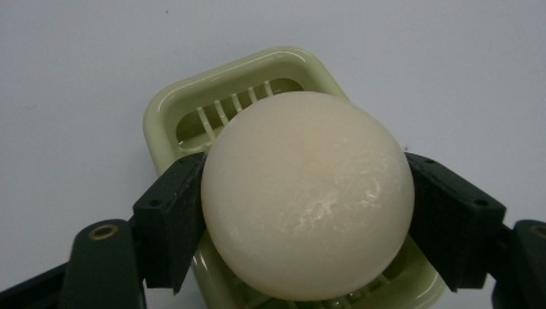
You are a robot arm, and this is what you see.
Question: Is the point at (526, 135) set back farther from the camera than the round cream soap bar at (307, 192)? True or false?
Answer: True.

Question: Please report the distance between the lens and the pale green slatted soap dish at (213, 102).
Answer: Roughly 131 millimetres.

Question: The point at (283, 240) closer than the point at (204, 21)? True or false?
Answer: True.

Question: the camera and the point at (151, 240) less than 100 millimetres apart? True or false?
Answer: True.

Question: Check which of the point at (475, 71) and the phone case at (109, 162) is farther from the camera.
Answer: Not in view.

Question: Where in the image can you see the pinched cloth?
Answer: No pinched cloth in view.

